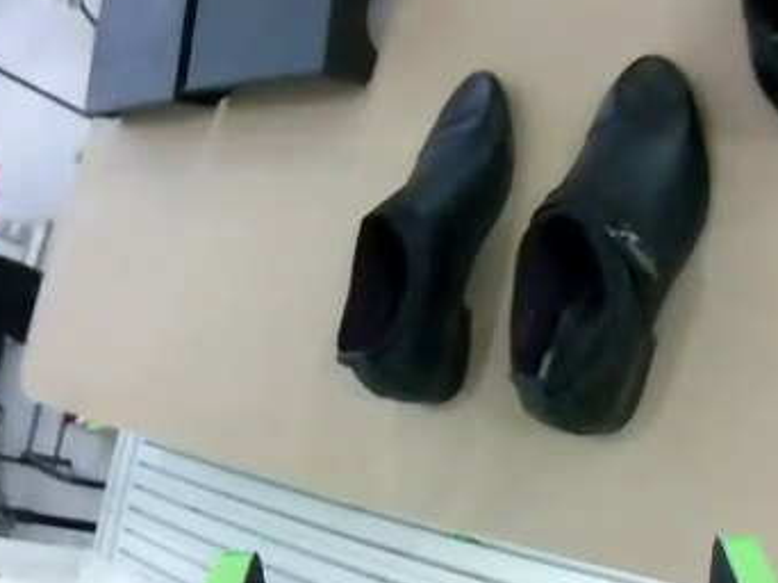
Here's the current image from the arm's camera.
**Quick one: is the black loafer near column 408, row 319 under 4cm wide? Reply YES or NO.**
NO

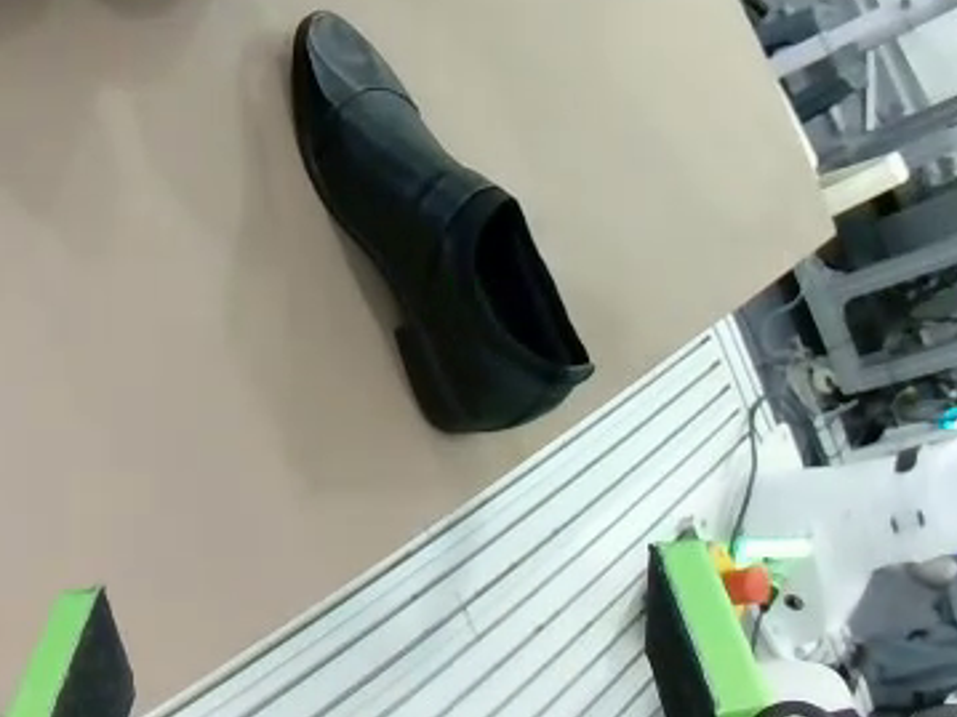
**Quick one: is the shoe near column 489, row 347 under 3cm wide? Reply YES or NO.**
NO

